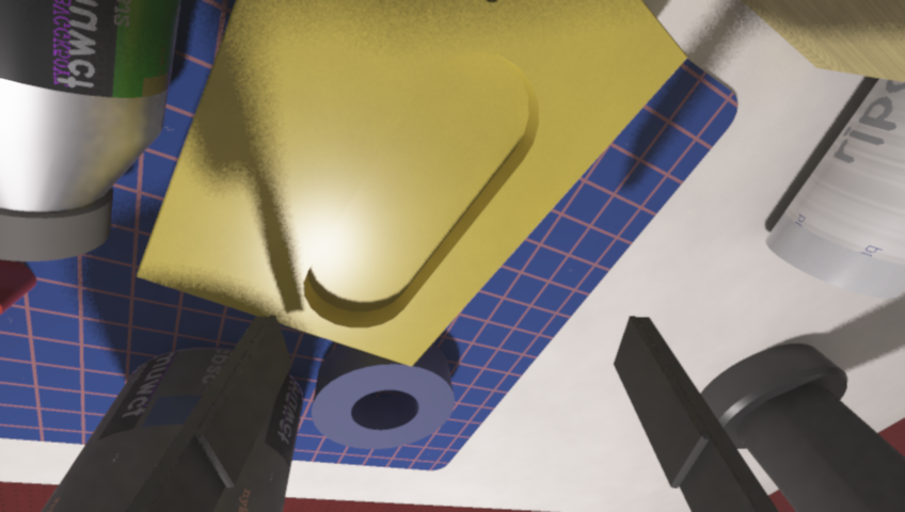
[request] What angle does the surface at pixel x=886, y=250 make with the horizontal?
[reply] 36°.
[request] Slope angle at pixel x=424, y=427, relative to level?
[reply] 0°.
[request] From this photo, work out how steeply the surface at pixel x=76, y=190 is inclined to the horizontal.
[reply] 58°.
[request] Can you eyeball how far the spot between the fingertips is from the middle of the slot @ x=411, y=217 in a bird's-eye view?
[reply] 33 millimeters.
